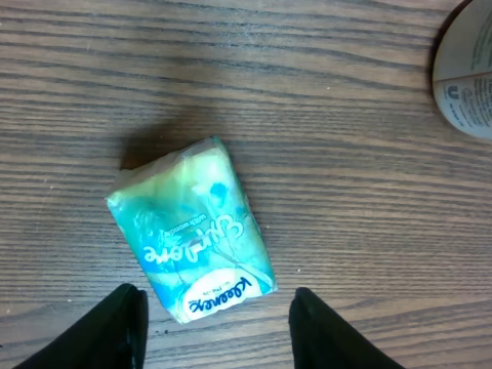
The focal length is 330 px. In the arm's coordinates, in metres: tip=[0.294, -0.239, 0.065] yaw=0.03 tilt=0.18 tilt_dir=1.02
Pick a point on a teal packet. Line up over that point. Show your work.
Teal packet: pixel (176, 199)
Going straight down, the gripper lands at: (203, 245)
Gap right in the image ≈ -0.009 m
Gap up in the image ≈ 0.018 m
Image right, in the arm's axes = (cos(yaw), sin(yaw)) = (cos(0.03), sin(0.03)) = (1.000, 0.030)
Image up, in the arm's axes = (-sin(yaw), cos(yaw)) = (-0.030, 1.000)
Move = gap right × image right + gap up × image up = -0.009 × (1.000, 0.030) + 0.018 × (-0.030, 1.000) = (-0.010, 0.018) m
New position = tip + move = (0.294, -0.239) + (-0.010, 0.018) = (0.284, -0.221) m
Length of the move = √((-0.010)² + 0.018²) = 0.021 m
Lined up to begin with (within 0.02 m)? 0.021 ≥ 0.02, so no
